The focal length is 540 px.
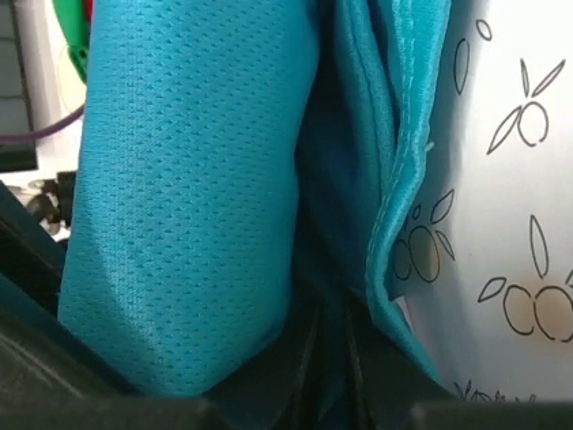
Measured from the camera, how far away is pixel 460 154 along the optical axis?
10.2 centimetres

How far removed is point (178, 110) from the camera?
0.281 feet

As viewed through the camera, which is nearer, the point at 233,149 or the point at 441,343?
the point at 233,149

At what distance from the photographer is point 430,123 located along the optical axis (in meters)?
0.110

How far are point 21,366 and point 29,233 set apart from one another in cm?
3.9

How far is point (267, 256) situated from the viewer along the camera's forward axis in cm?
9.3

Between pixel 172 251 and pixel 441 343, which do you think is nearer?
pixel 172 251

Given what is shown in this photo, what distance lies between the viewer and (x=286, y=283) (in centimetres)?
10.1

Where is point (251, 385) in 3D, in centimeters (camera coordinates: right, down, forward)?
(-0.6, 2.7, 8.5)

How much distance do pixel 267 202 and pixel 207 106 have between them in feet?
0.060

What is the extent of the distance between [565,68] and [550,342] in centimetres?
4.5

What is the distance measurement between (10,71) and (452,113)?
99.17 inches

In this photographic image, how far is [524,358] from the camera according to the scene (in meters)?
0.092

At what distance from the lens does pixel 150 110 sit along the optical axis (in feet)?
0.280

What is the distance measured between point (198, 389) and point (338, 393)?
46 mm

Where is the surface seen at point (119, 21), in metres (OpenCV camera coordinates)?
(-0.026, -0.030, 0.087)

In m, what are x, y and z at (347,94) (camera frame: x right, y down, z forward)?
(0.013, -0.025, 0.114)

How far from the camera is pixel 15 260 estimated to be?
9.9 centimetres

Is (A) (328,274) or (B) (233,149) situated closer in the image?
(B) (233,149)

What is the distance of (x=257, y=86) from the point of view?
9.1cm
